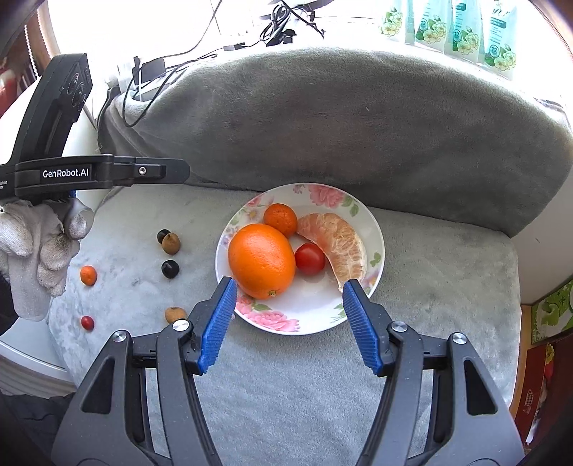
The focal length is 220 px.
**Work out how far the surface at (372, 224) is from the camera's viewpoint.
(a) 224 mm
(b) 102 mm
(c) 46 mm
(d) 21 mm**
a

**farther from camera: the surface at (144, 148) or the surface at (467, 291)?
(a) the surface at (144, 148)
(b) the surface at (467, 291)**
a

**Who is nearer to the camera, the surface at (172, 336) or the surface at (449, 324)?
(a) the surface at (172, 336)
(b) the surface at (449, 324)**
a

**is the surface at (434, 123) further away than 300 mm from cam
(a) No
(b) Yes**
a

**quick q: the surface at (443, 324) under 300 mm from the cam?
(a) Yes
(b) No**
a

